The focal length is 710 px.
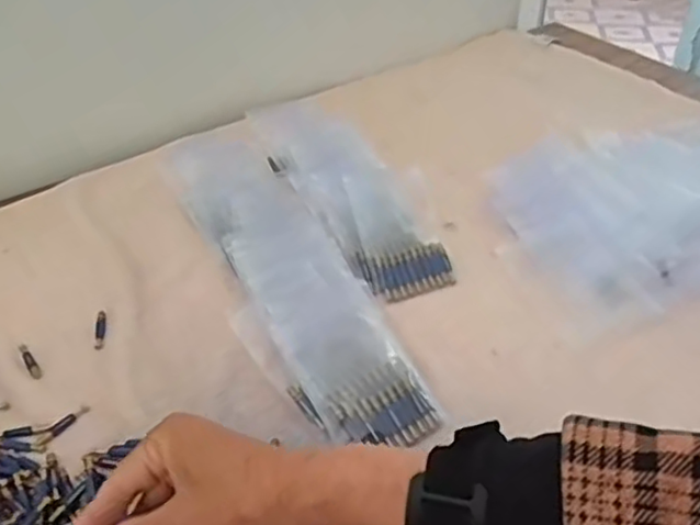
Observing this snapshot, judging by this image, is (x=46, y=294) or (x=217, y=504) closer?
(x=217, y=504)

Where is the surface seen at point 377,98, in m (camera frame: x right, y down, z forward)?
(0.032, -0.185, 0.798)

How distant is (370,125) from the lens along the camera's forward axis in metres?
0.764

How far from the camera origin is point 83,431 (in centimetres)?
47.8

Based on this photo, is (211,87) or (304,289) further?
(211,87)

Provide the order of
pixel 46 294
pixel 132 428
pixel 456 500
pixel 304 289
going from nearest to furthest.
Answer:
1. pixel 456 500
2. pixel 132 428
3. pixel 304 289
4. pixel 46 294

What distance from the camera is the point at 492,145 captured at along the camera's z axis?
725 mm

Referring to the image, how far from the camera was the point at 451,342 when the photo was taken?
535 millimetres

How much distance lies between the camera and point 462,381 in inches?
19.89

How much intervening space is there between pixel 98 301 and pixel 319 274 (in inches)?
7.40

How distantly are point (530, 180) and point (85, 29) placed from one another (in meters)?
0.461

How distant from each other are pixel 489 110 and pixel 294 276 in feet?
1.208

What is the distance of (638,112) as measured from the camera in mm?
765

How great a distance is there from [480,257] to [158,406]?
0.284 m

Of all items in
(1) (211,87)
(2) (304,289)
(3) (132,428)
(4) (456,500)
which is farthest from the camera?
(1) (211,87)

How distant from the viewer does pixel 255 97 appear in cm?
74.9

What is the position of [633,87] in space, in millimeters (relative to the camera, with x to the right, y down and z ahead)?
(329, -203, 823)

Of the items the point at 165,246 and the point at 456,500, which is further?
the point at 165,246

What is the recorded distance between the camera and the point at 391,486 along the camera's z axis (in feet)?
1.040

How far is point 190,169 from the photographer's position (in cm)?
67.3

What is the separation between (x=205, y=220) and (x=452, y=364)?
259 millimetres

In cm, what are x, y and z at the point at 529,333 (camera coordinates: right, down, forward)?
(13.5, 5.3, 53.4)

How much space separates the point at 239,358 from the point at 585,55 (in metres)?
0.631
